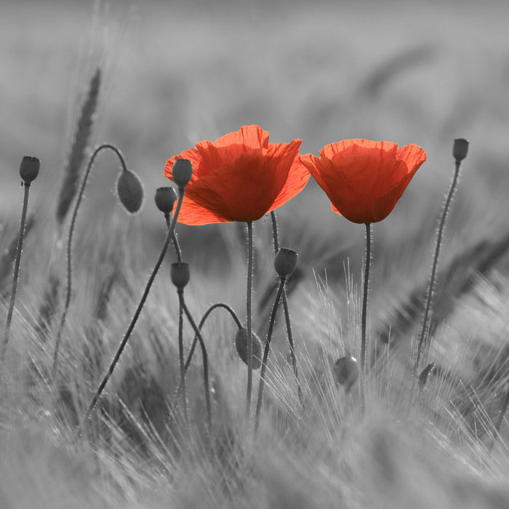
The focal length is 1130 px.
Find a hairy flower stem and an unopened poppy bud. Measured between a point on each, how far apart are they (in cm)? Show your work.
Hairy flower stem: pixel (69, 246), depth ≈ 51.3 cm
Unopened poppy bud: pixel (129, 190), depth ≈ 50.9 cm
Offset across the image ≈ 3.8 cm
Depth offset = 51.3 − 50.9 = 0.4 cm
Distance = √(offset across the image² + depth offset²) = √(3.8² + 0.4²) = 3.8 cm
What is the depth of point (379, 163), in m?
0.439
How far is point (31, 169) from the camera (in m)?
0.455
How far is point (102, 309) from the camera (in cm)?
58.3
